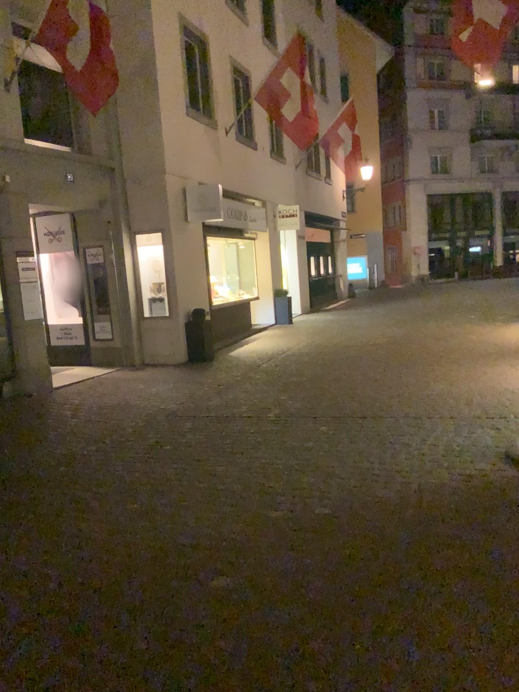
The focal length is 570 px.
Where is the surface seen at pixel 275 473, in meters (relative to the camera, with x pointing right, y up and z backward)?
(0.13, -0.98, -4.19)

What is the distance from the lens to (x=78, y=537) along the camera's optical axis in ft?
11.5

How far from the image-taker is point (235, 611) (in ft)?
8.36

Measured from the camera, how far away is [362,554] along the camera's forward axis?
288cm

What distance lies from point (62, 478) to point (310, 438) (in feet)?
6.79

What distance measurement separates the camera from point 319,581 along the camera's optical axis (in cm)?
269

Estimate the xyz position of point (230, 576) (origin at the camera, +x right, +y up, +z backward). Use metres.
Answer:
(-0.14, -1.18, -2.84)

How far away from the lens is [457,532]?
2.97m

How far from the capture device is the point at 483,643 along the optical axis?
2.13m

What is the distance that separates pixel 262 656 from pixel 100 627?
0.80 meters

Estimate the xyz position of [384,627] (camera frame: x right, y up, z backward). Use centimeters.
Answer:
(50, -115, -230)

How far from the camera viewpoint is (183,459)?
476cm

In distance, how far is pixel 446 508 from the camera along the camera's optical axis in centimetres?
326

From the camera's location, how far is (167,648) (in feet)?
7.70

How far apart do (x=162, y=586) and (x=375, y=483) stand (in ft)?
5.13
